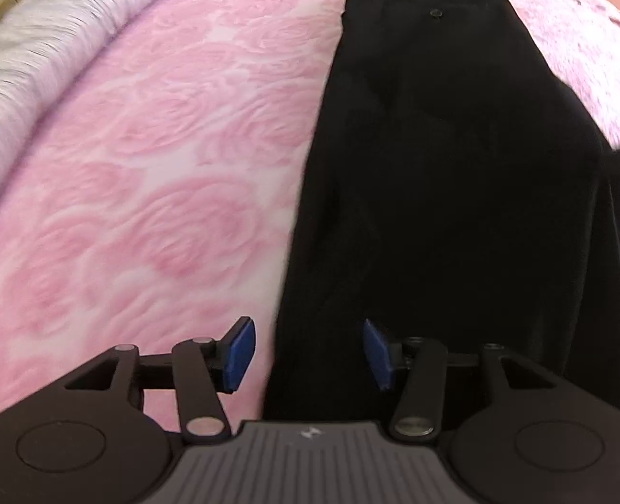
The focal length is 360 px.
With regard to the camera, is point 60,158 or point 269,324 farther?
point 60,158

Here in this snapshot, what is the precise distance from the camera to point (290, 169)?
25.8 cm

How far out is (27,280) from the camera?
251mm

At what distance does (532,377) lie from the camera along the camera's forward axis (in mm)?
71

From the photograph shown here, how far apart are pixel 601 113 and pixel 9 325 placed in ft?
1.90

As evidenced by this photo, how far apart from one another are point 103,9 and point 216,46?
1.004 ft

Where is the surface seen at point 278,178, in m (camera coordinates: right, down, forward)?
(-0.022, -0.053, 0.254)

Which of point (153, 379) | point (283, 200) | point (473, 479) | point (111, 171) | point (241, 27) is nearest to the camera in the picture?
point (473, 479)

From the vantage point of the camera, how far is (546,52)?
294 millimetres

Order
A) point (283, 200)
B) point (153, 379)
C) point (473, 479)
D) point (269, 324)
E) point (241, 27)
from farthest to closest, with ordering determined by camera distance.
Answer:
1. point (241, 27)
2. point (283, 200)
3. point (269, 324)
4. point (153, 379)
5. point (473, 479)

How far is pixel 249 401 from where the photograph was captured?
0.17m

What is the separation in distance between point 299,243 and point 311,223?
0.01 metres

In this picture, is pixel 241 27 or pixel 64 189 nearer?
pixel 64 189

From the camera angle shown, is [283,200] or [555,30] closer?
[283,200]

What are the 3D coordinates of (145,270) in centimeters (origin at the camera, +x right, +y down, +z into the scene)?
(-11.4, 1.3, 23.2)

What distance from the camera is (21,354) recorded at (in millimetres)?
213

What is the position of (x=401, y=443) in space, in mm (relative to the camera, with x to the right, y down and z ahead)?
(16, 33, 55)

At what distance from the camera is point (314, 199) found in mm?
221

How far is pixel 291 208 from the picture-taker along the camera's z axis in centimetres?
23.9

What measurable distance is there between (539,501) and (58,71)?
623 millimetres

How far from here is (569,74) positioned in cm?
27.3

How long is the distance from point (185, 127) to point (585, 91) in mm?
403

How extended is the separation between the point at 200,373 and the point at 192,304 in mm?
142
